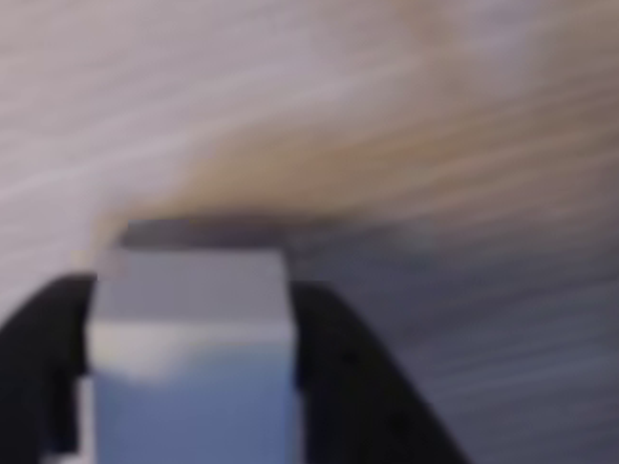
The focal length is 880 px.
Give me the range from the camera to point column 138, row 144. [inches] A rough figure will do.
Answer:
Roughly 5 in.
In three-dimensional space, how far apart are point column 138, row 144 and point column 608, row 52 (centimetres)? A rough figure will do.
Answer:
approx 7 cm
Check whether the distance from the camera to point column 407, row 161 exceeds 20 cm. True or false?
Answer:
False
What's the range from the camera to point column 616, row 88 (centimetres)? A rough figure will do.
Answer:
I'd estimate 12 cm.
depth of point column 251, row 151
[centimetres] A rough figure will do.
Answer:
I'd say 12 cm.
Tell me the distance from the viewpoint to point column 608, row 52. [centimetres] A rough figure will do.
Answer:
12 cm or so.
